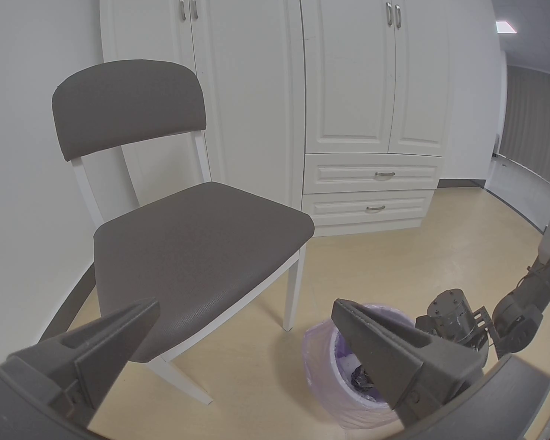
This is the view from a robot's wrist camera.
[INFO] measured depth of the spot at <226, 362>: 50 centimetres
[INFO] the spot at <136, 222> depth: 35 centimetres
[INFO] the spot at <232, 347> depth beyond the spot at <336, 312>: 45 centimetres
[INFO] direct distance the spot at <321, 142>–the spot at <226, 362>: 86 centimetres
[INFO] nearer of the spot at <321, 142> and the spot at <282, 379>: the spot at <282, 379>
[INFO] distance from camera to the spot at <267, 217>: 38 centimetres
